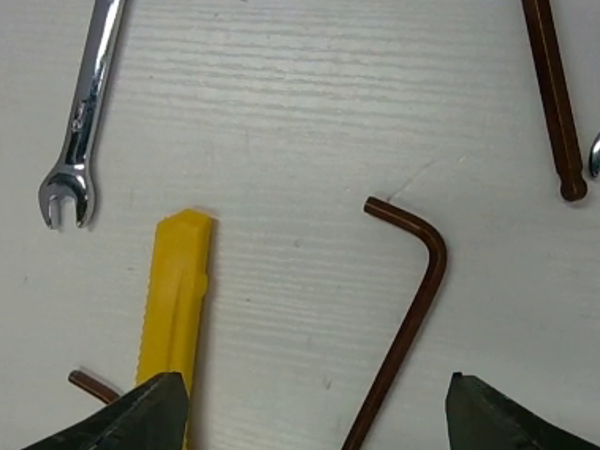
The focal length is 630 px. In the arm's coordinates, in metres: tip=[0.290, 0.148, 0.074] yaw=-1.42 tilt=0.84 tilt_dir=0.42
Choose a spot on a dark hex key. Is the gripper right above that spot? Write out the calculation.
Dark hex key: at (382, 382)
Where the gripper would land: (375, 348)
Gap right in the picture ≈ 0.003 m
Gap up in the picture ≈ -0.011 m
Picture right, in the arm's axes = (cos(yaw), sin(yaw)) = (cos(-1.42), sin(-1.42)) = (0.150, -0.989)
Picture up, in the arm's axes = (-sin(yaw), cos(yaw)) = (0.989, 0.150)
Move = gap right × picture right + gap up × picture up = 0.003 × (0.150, -0.989) + (-0.011) × (0.989, 0.150) = (-0.010, -0.005) m
New position = tip + move = (0.290, 0.148) + (-0.010, -0.005) = (0.280, 0.143) m
Length of the move = √((-0.010)² + (-0.005)²) = 0.011 m
Lined up (within 0.02 m)? 0.011 < 0.02, so yes
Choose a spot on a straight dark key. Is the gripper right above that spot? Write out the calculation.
Straight dark key: at (543, 51)
Where the gripper would land: (375, 348)
Gap right in the picture ≈ 0.054 m
Gap up in the picture ≈ 0.094 m
Picture right, in the arm's axes = (cos(yaw), sin(yaw)) = (cos(-1.42), sin(-1.42)) = (0.150, -0.989)
Picture up, in the arm's axes = (-sin(yaw), cos(yaw)) = (0.989, 0.150)
Move = gap right × picture right + gap up × picture up = 0.054 × (0.150, -0.989) + 0.094 × (0.989, 0.150) = (0.101, -0.039) m
New position = tip + move = (0.290, 0.148) + (0.101, -0.039) = (0.391, 0.109) m
Length of the move = √(0.101² + (-0.039)²) = 0.108 m
Lined up (within 0.02 m)? 0.108 ≥ 0.02, so no
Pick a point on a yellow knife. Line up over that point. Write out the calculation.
Yellow knife: at (168, 352)
Where the gripper would land: (375, 348)
Gap right in the picture ≈ -0.075 m
Gap up in the picture ≈ -0.003 m
Picture right, in the arm's axes = (cos(yaw), sin(yaw)) = (cos(-1.42), sin(-1.42)) = (0.150, -0.989)
Picture up, in the arm's axes = (-sin(yaw), cos(yaw)) = (0.989, 0.150)
Move = gap right × picture right + gap up × picture up = -0.075 × (0.150, -0.989) + (-0.003) × (0.989, 0.150) = (-0.014, 0.074) m
New position = tip + move = (0.290, 0.148) + (-0.014, 0.074) = (0.276, 0.222) m
Length of the move = √((-0.014)² + 0.074²) = 0.075 m
Lined up already (within 0.02 m)? 0.075 ≥ 0.02, so no
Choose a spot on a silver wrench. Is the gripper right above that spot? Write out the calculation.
Silver wrench: at (94, 65)
Where the gripper would land: (375, 348)
Gap right in the picture ≈ -0.109 m
Gap up in the picture ≈ 0.107 m
Picture right, in the arm's axes = (cos(yaw), sin(yaw)) = (cos(-1.42), sin(-1.42)) = (0.150, -0.989)
Picture up, in the arm's axes = (-sin(yaw), cos(yaw)) = (0.989, 0.150)
Move = gap right × picture right + gap up × picture up = -0.109 × (0.150, -0.989) + 0.107 × (0.989, 0.150) = (0.089, 0.124) m
New position = tip + move = (0.290, 0.148) + (0.089, 0.124) = (0.379, 0.272) m
Length of the move = √(0.089² + 0.124²) = 0.153 m
Lined up (within 0.02 m)? 0.153 ≥ 0.02, so no
